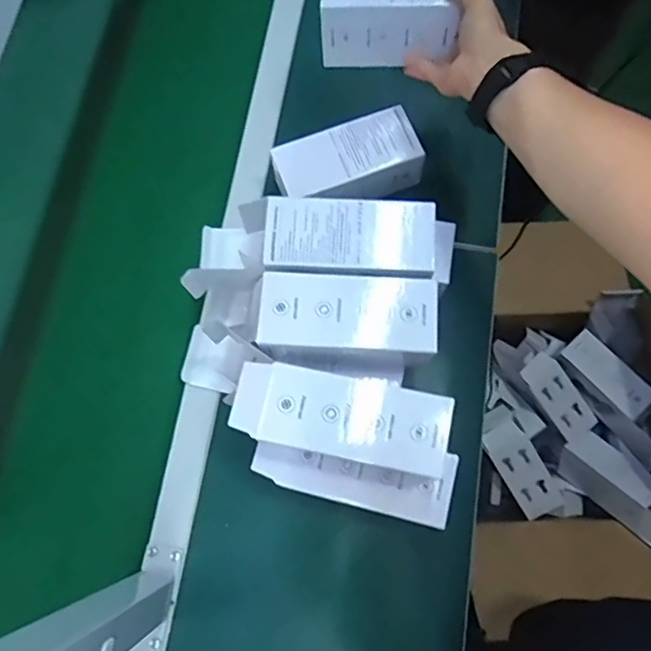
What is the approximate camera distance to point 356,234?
0.52 meters

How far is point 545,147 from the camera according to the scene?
1.390ft

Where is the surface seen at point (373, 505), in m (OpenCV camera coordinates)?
(0.046, 0.173, 0.530)

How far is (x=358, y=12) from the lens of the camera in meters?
0.55

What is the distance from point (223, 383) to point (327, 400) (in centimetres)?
18.9

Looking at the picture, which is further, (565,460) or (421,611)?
(565,460)

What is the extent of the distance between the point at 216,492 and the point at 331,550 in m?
0.14

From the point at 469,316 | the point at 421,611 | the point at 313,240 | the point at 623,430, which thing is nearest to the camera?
the point at 313,240

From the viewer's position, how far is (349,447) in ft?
1.56

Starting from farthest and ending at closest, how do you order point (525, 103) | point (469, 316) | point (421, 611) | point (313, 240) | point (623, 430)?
1. point (623, 430)
2. point (469, 316)
3. point (421, 611)
4. point (313, 240)
5. point (525, 103)

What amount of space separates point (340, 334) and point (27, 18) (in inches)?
26.67

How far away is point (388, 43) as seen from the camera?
0.57 metres

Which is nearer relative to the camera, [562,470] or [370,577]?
[370,577]

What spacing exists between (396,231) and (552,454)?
2.506 feet

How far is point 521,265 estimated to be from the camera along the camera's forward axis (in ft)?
3.75

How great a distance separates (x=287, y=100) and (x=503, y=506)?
0.79 metres

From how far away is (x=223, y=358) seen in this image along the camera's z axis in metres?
0.63

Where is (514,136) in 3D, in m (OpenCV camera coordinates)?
(0.154, -0.154, 0.452)

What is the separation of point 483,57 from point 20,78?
2.106 feet

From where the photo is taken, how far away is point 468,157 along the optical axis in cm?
67.2

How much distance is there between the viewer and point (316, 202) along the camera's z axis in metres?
0.53

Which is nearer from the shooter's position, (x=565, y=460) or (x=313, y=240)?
(x=313, y=240)

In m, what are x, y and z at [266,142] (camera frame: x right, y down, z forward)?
(-0.075, -0.233, 0.704)
